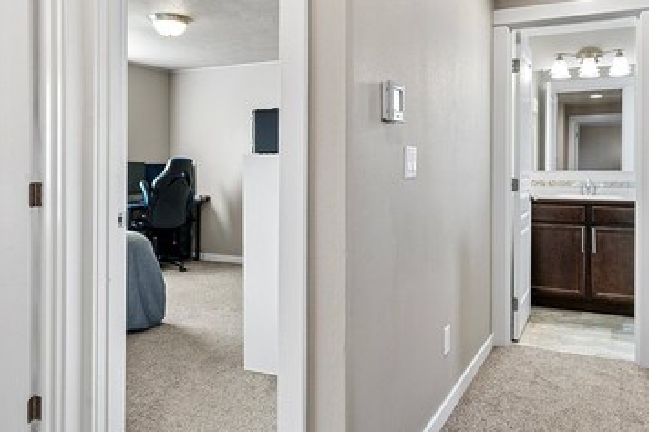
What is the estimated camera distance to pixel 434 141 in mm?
2210

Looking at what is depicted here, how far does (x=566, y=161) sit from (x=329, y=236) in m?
3.94

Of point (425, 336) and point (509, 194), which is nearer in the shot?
point (425, 336)

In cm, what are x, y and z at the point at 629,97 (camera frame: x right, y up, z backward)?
(252, 98, -440)

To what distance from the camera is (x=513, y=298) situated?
351 centimetres

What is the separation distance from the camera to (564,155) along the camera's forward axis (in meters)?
4.81

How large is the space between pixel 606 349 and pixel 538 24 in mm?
2064

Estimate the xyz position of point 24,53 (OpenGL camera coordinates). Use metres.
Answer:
(-1.03, 0.56, -1.86)

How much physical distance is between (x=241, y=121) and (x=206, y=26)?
193cm

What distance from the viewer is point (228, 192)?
22.4 feet

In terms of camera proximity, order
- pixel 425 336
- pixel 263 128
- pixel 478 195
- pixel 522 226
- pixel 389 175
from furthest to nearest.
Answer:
pixel 263 128 > pixel 522 226 > pixel 478 195 > pixel 425 336 > pixel 389 175

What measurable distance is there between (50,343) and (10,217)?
0.46 m

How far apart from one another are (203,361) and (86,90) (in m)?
1.91

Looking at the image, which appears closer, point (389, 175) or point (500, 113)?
point (389, 175)

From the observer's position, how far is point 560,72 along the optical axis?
4.71 m

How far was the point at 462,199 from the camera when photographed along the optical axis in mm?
2687

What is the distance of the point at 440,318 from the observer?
7.82 ft

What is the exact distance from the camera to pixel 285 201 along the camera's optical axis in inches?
61.9

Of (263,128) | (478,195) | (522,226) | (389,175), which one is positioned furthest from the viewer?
(263,128)

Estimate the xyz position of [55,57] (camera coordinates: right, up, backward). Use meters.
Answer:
(-0.92, 0.55, -1.85)

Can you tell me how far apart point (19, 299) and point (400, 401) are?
1362 mm

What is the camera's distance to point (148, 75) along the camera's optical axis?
6798 millimetres

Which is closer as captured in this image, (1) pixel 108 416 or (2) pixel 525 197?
(1) pixel 108 416
